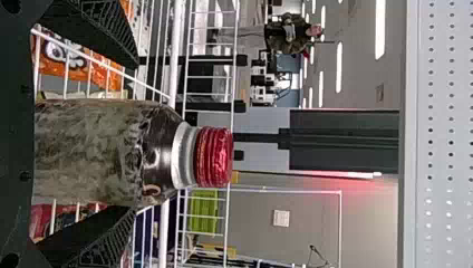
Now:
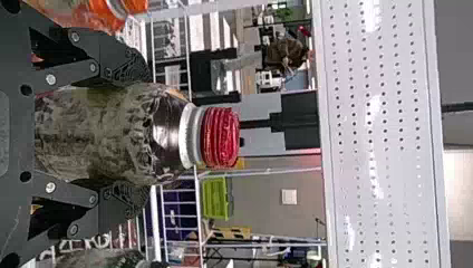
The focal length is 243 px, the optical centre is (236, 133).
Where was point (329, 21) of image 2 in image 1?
[428, 20]
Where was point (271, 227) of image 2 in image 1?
[260, 249]
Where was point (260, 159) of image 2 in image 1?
[255, 175]
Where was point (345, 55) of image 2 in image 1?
[445, 64]
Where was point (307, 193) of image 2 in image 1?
[300, 216]
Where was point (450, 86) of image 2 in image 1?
hidden
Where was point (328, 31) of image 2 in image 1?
[425, 32]
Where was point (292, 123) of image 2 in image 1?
[302, 141]
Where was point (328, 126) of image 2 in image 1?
[415, 154]
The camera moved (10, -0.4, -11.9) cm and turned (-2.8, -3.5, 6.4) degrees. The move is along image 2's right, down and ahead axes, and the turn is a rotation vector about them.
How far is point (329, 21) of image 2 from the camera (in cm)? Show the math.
In image 1: (428, 20)
Lens distortion: small
Corrected for the turn = (428, 20) rotated by (2.8, 3.5, -6.4) degrees = (443, -25)
Disparity in x = 443 − 329 = 114 px
Pixels from centre = 443 − 236 = 207 px
Depth = (focal length × move right − pixels from centre × move ahead) ÷ disparity = (243 × 10 − 207 × (-11.9)) ÷ 114 = (2430 − (-2463.3)) ÷ 114 = 4893.3 ÷ 114 = 42.9 cm
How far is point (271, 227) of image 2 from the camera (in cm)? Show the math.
In image 1: (260, 249)
Lens distortion: small
Corrected for the turn = (260, 249) rotated by (2.8, 3.5, -6.4) degrees = (286, 232)
Disparity in x = 286 − 271 = 15 px
Pixels from centre = 286 − 236 = 50 px
Depth = (focal length × move right − pixels from centre × move ahead) ÷ disparity = (243 × 10 − 50 × (-11.9)) ÷ 15 = (2430 − (-595)) ÷ 15 = 3025 ÷ 15 = 201.7 cm
